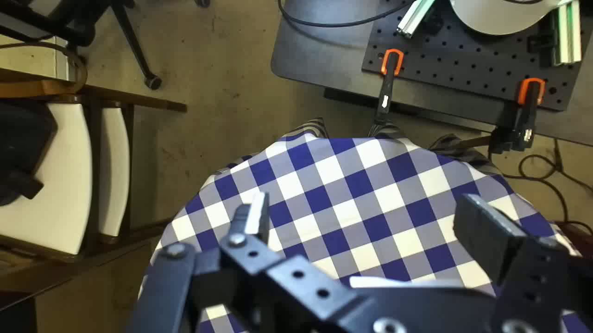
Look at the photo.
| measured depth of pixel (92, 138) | 1.018 m |
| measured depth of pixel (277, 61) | 0.600 m |
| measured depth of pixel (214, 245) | 0.697 m |
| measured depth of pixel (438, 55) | 0.527 m |
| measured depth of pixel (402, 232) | 0.613 m |
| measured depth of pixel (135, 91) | 1.549 m |
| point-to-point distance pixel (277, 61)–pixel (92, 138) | 0.718 m |
